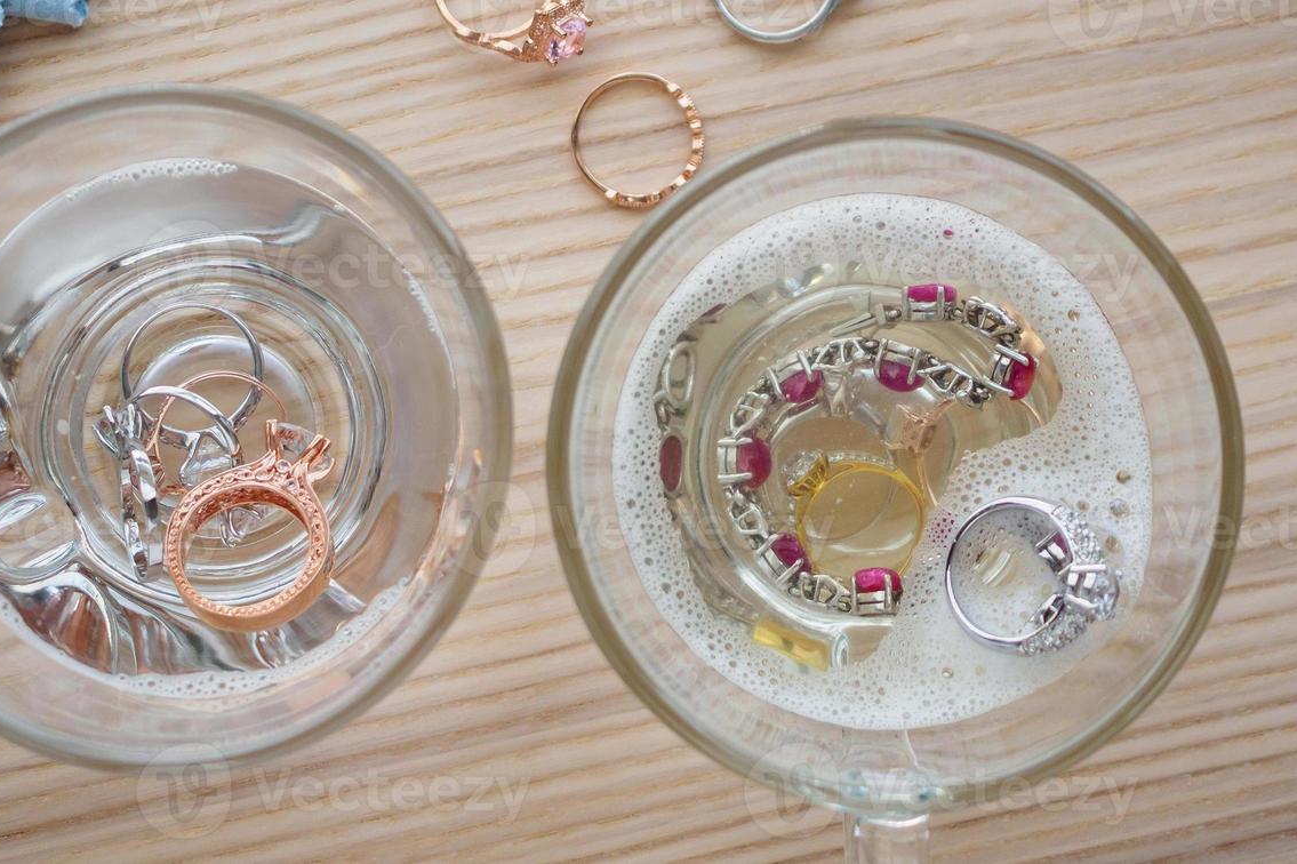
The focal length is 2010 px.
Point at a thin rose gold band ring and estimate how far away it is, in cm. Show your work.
Location: (688, 165)
Edge pixels: (605, 198), (681, 87)
Size in pixels = √((681 − 605)² + (198 − 87)²) = 135 px
Physical size ≈ 2.0 cm
Distance from the camera = focal length × physical size / size in pixels = 2010 × 2.0 / 135 = 29.8 cm
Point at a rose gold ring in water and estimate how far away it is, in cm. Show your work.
Location: (256, 494)
Edge pixels: (216, 626), (317, 437)
Size in pixels = √((317 − 216)² + (626 − 437)²) = 214 px
Physical size ≈ 3.0 cm
Distance from the camera = focal length × physical size / size in pixels = 2010 × 3.0 / 214 = 28.2 cm
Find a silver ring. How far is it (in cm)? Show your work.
Location: (1070, 570)
Edge pixels: (955, 534), (1114, 613)
Size in pixels = √((1114 − 955)² + (613 − 534)²) = 178 px
Physical size ≈ 2.5 cm
Distance from the camera = focal length × physical size / size in pixels = 2010 × 2.5 / 178 = 28.2 cm
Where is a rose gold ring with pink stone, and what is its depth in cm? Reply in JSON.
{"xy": [547, 18], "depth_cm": 29.2}
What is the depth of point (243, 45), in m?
0.300
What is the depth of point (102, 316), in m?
0.291
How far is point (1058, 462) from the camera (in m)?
0.284
